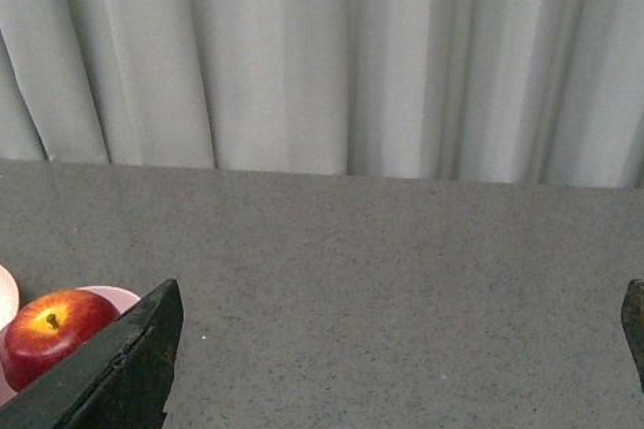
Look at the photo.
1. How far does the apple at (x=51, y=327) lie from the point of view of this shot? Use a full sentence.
The image puts the apple at (x=51, y=327) at a depth of 36.6 centimetres.
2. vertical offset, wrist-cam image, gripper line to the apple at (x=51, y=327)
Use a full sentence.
To line the gripper up with the apple at (x=51, y=327) in its own frame, it must move 20.6 centimetres down.
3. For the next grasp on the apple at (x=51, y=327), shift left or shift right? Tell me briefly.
The apple at (x=51, y=327) is positioned to the gripper's left.
